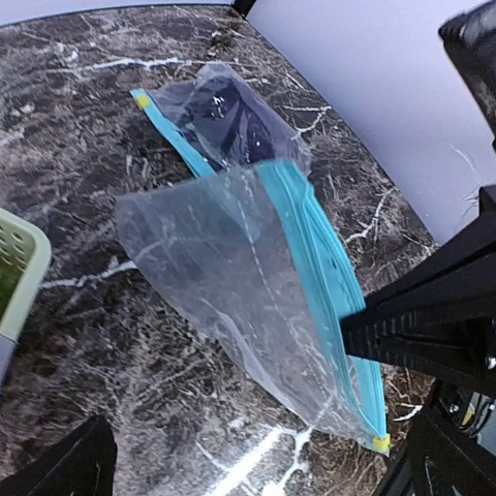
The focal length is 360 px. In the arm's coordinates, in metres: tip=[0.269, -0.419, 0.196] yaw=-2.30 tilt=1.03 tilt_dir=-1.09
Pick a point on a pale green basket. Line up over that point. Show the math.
Pale green basket: at (19, 245)
Going straight down, the gripper lands at: (137, 428)
Offset right in the picture ~ -0.103 m
Offset up in the picture ~ 0.099 m
Picture right, in the arm's axes = (cos(yaw), sin(yaw)) = (cos(-2.30), sin(-2.30)) = (-0.666, -0.746)
Picture up, in the arm's axes = (-sin(yaw), cos(yaw)) = (0.746, -0.666)
Move = offset right * picture right + offset up * picture up = -0.103 * (-0.666, -0.746) + 0.099 * (0.746, -0.666) = (0.142, 0.011) m
Target = tip + move = (0.269, -0.419) + (0.142, 0.011) = (0.411, -0.408) m
Length of the move = sqrt(0.142**2 + 0.011**2) = 0.142 m
Lined up before the move (within 0.02 m)? 0.142 >= 0.02, so no
